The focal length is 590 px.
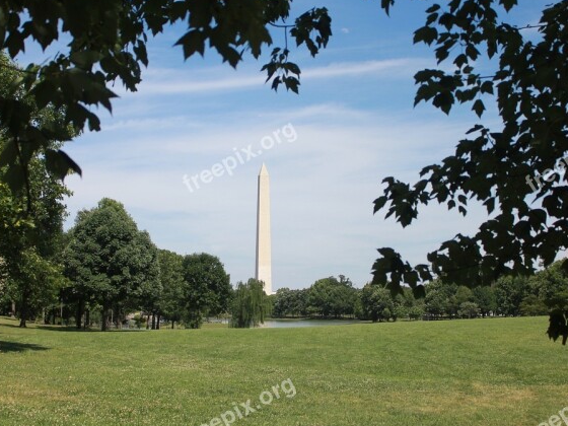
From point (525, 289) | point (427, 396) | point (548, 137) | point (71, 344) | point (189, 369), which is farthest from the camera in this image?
point (525, 289)

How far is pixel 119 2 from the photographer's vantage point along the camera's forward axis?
4.36 m

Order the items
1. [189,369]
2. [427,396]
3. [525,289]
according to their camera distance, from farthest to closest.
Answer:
1. [525,289]
2. [189,369]
3. [427,396]

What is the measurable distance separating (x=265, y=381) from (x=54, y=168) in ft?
58.7

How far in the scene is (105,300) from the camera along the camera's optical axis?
53045mm

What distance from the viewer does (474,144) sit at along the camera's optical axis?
6207 millimetres

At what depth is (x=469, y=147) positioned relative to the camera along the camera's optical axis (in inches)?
244

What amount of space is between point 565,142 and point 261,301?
61.4m

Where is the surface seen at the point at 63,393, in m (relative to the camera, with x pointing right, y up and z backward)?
(-5.83, -4.75, -15.59)

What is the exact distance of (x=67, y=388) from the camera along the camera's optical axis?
643 inches

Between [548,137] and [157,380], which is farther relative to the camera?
[157,380]

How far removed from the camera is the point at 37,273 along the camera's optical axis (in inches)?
1504

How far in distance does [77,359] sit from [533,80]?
2351 cm

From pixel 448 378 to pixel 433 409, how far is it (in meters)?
6.14

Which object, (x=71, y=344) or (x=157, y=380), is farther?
(x=71, y=344)

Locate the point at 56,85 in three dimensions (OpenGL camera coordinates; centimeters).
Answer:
(-114, 63, -289)

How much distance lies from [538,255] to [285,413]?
10.5 meters

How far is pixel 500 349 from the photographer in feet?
94.5

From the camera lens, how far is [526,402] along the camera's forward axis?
17966mm

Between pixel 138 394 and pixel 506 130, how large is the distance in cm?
1323

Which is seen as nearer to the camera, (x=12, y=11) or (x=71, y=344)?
(x=12, y=11)

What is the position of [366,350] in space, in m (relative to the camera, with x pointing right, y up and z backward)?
(4.05, -6.74, -29.52)

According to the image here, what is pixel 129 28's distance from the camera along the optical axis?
527 centimetres
